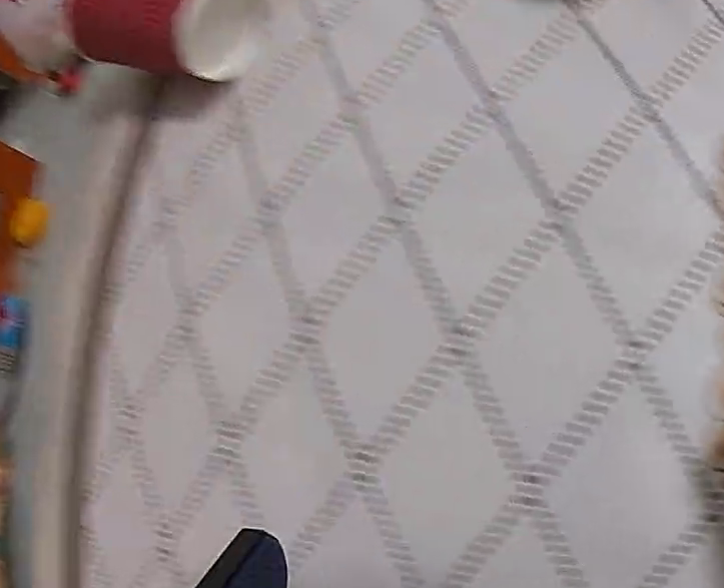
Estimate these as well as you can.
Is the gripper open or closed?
Can't tell; only one dark tip shows
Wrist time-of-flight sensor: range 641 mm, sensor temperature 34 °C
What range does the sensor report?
The sensor reports a range of 641 mm.
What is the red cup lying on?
A white patterned surface
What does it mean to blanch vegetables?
Boil briefly, then chill in ice water
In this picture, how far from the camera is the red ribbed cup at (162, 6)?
approx. 28.1 cm
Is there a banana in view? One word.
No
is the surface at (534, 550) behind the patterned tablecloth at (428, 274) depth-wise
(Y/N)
N
